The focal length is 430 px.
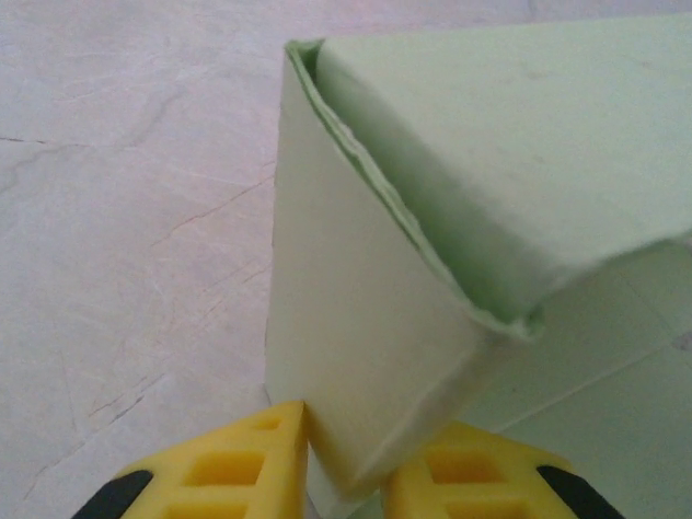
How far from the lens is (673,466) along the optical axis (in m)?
0.135

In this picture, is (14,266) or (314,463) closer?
(314,463)

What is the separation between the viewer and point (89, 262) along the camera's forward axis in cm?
13.5

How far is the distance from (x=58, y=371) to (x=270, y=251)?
7.2cm

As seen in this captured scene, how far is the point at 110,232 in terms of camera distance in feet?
0.466

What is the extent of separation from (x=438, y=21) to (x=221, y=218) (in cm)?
21.1

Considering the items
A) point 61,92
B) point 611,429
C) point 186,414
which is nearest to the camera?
point 186,414

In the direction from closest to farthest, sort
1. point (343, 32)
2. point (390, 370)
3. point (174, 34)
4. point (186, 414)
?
point (390, 370) → point (186, 414) → point (174, 34) → point (343, 32)

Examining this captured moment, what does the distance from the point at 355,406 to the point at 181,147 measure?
0.141m

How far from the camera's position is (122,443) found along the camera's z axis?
109 mm

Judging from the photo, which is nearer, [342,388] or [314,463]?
[342,388]

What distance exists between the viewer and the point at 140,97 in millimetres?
182

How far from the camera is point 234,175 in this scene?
0.550ft

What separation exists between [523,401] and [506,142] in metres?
0.113

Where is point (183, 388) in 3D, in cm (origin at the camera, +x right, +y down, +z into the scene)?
(-4.6, 3.6, 11.9)

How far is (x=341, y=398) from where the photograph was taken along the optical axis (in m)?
0.070

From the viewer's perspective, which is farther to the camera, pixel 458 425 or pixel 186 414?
pixel 186 414

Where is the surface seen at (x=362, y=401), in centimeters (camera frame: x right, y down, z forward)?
(0.3, 2.1, 6.4)

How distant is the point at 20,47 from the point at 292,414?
0.208m

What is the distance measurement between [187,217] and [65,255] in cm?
4.0

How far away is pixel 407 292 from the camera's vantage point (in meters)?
0.048

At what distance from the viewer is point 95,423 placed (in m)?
0.110

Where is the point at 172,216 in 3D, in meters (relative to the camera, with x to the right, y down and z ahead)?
(-0.061, -0.015, 0.151)
